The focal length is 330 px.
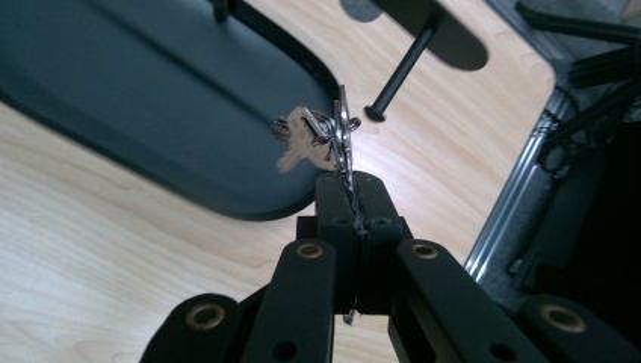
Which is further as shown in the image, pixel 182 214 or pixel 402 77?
pixel 182 214

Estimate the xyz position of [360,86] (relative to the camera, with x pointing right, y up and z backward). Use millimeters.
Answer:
(39, 90, -314)

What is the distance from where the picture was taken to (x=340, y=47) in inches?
12.02

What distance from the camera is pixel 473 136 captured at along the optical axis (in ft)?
1.169

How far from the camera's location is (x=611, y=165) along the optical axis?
105.1 centimetres

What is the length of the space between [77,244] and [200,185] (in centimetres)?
10.2

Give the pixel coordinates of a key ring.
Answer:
[343, 129]

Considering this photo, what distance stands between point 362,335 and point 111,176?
10.78 inches

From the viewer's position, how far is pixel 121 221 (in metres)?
0.263

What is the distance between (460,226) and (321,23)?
25.4 centimetres

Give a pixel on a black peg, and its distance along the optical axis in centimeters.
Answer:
(396, 74), 12.4 centimeters

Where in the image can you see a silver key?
(303, 142)

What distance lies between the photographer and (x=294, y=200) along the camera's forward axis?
0.993ft

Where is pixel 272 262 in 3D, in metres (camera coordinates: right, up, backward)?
(-0.043, -0.075, -0.302)

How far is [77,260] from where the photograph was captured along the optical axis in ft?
0.841

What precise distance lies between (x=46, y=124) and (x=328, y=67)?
0.222 m

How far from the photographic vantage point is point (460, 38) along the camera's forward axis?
0.125 meters

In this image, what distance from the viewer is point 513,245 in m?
1.211

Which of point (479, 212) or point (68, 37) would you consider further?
point (479, 212)

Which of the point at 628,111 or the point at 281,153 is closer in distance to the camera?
the point at 281,153
